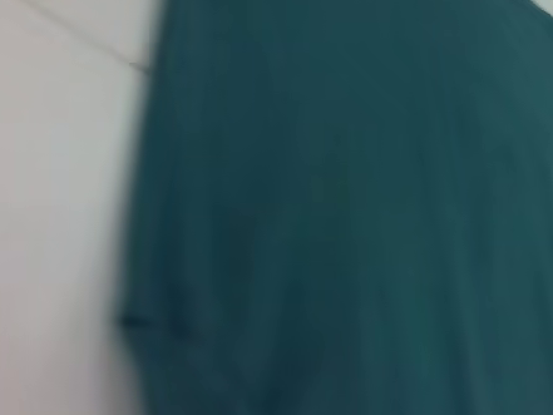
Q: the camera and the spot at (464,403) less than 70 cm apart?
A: yes
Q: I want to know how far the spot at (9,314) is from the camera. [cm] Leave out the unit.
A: 21.0
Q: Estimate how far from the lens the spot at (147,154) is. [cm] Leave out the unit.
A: 26.7
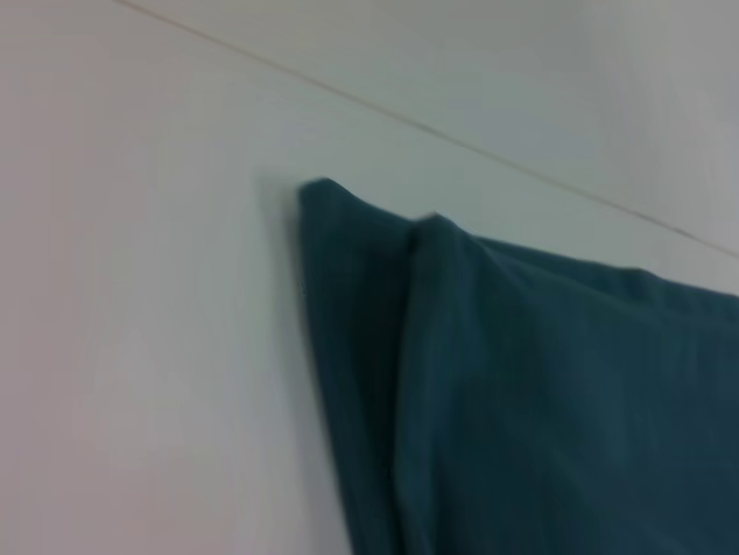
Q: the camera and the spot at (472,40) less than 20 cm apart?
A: no
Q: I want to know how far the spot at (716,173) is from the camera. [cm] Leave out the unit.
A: 48.0
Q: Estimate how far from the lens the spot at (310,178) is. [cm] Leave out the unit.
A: 27.1
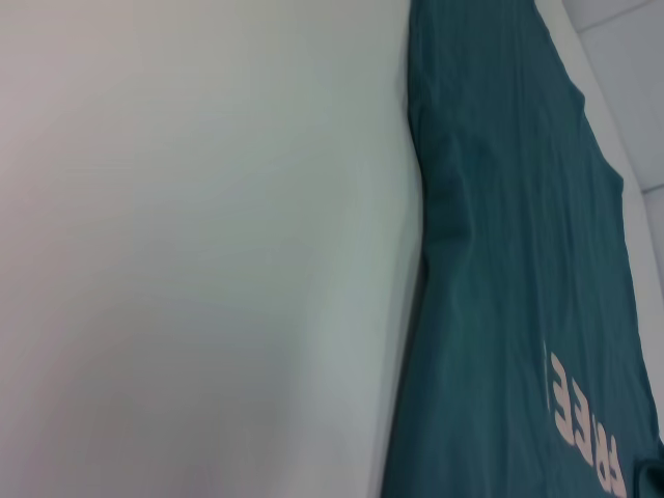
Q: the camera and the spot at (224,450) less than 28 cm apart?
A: yes
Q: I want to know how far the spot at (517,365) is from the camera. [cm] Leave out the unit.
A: 34.2
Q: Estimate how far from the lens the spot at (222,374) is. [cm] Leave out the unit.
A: 16.1
